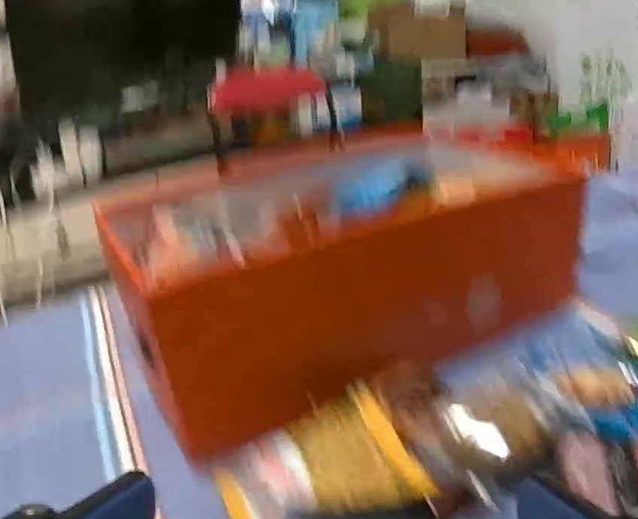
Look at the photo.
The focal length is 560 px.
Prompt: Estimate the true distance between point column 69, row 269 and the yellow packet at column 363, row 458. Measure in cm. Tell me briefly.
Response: Just about 141.5 cm.

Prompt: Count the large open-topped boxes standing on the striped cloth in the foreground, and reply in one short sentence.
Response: There is one large open-topped box on the cloth.

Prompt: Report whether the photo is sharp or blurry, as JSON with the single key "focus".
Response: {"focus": "blurry"}

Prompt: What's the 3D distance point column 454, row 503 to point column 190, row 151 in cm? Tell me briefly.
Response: Close to 143.5 cm.

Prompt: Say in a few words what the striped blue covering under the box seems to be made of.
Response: Woven fabric

